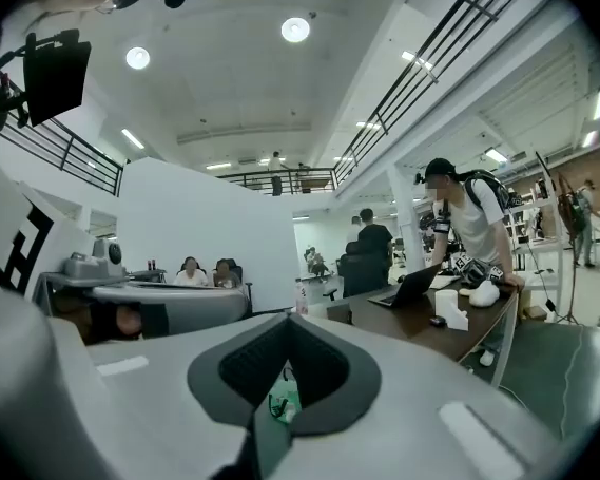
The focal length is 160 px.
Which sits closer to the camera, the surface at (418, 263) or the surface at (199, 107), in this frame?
the surface at (418, 263)
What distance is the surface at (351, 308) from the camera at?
approximately 0.84 metres
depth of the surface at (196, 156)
approximately 5.66 metres
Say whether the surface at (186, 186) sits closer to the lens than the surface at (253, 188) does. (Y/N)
Y
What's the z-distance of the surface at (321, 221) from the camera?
approximately 5.66 metres
